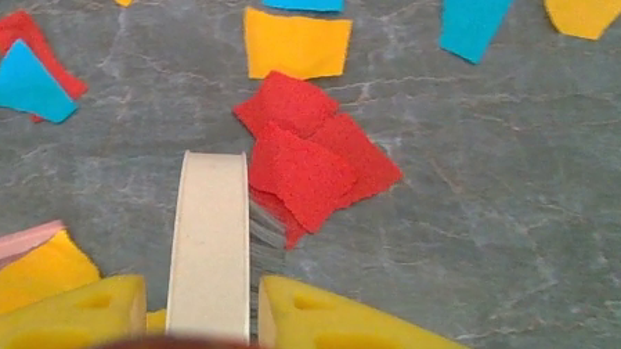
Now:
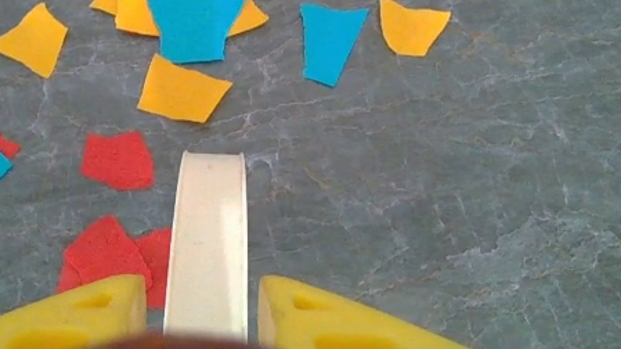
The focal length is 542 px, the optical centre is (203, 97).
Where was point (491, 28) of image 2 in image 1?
out of view
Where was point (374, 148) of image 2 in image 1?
[521, 149]
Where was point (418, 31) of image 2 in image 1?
[591, 6]
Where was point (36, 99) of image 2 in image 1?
[110, 30]
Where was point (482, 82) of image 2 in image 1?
out of view
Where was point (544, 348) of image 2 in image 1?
out of view
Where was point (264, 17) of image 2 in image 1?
out of view
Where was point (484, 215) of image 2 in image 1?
out of view
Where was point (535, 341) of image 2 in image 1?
out of view
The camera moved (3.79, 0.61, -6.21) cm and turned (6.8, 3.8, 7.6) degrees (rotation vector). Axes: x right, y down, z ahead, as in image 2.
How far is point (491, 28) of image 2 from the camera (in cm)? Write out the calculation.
Match in image 1: out of view, so can't triangulate
Estimated depth ≈ 37.9 cm
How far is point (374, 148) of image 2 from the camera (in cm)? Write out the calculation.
Match in image 1: (521, 149)
Lens distortion: small
Without the rotation = (521, 149) rotated by (-6.8, -3.8, -7.6) degrees = (487, 172)
Parallax in x = 487 - 374 = 113 px
Pixels from centre = 487 - 203 = 284 px
Depth = (focal length × move right - pixels from centre × move ahead) / parallax = (542 × 3.79 - 284 × (-6.21)) / 113 = (2054.18 - (-1763.64)) / 113 = 3817.82 / 113 = 33.8 cm
